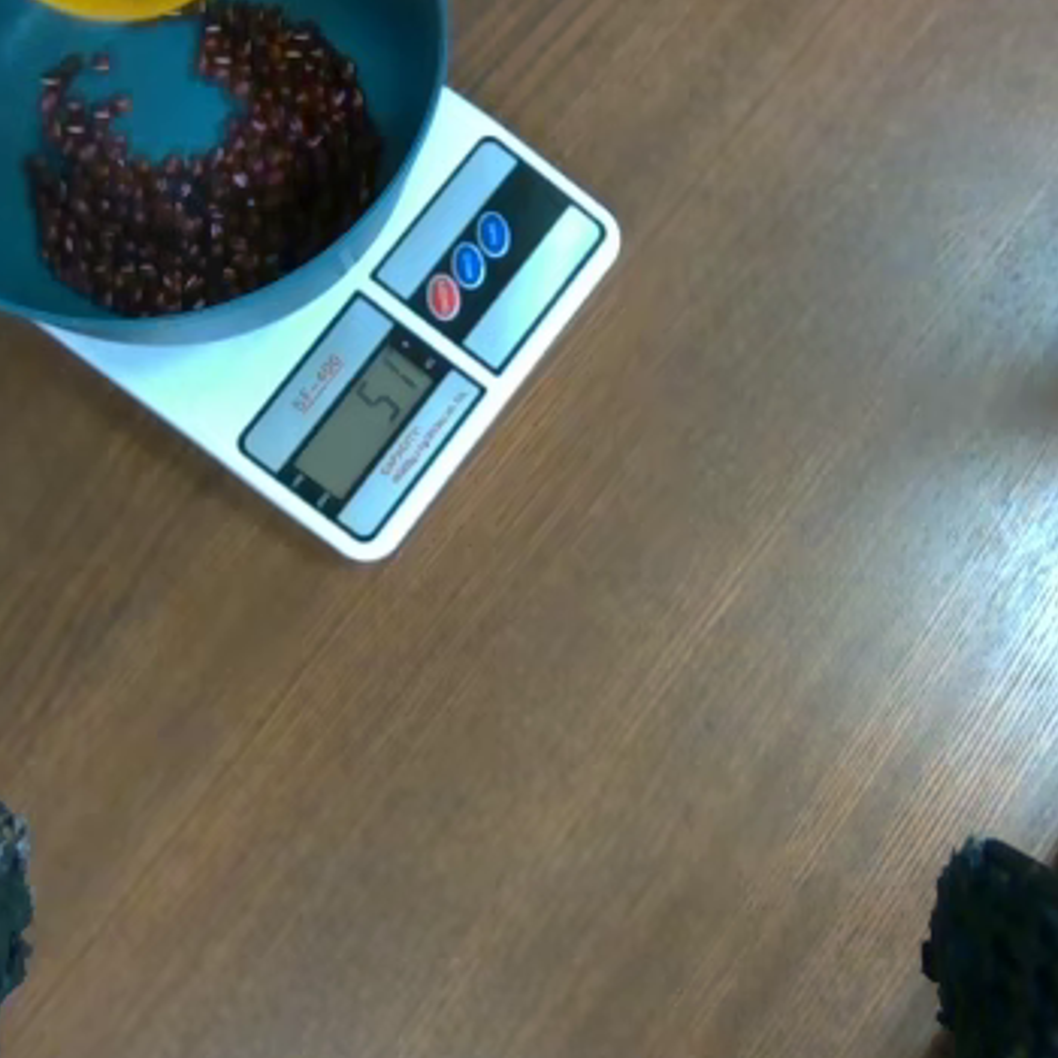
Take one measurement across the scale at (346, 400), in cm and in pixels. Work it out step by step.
Real size ~ 15.2 cm
Opposite edges: (208, 455), (474, 110)
Size in the image = sqrt((474 - 208)**2 + (455 - 110)**2) = 436 px
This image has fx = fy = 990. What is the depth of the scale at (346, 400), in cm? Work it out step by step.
Depth = focal length * real size / size in the image = 990 * 15.2 / 436 = 34.5 cm
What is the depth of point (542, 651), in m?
0.340
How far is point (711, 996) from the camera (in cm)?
32.6
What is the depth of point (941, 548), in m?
0.353
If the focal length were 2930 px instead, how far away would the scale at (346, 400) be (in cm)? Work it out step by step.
Depth = focal length * real size / size in the image = 2930 * 15.2 / 436 = 102.1 cm
